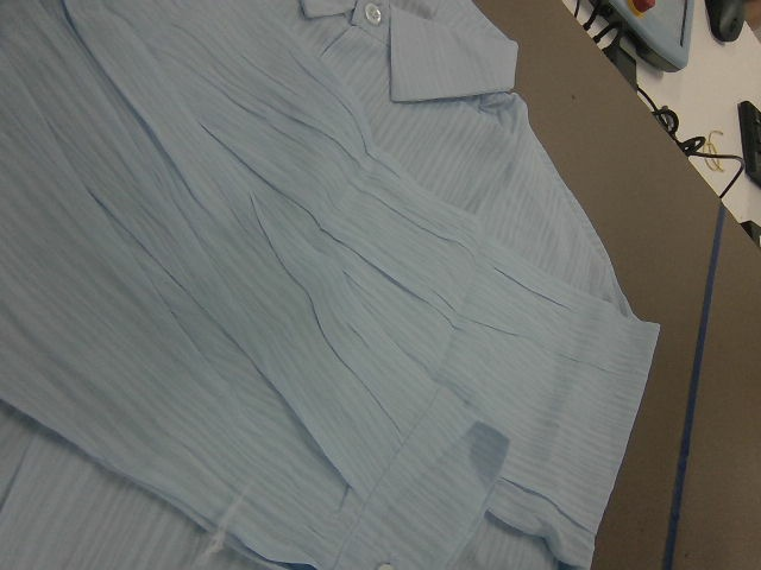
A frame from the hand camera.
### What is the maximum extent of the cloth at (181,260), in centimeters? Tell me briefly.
Approximately 35.2 cm.

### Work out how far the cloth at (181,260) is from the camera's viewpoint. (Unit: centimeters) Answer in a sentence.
The depth is 22.9 cm.

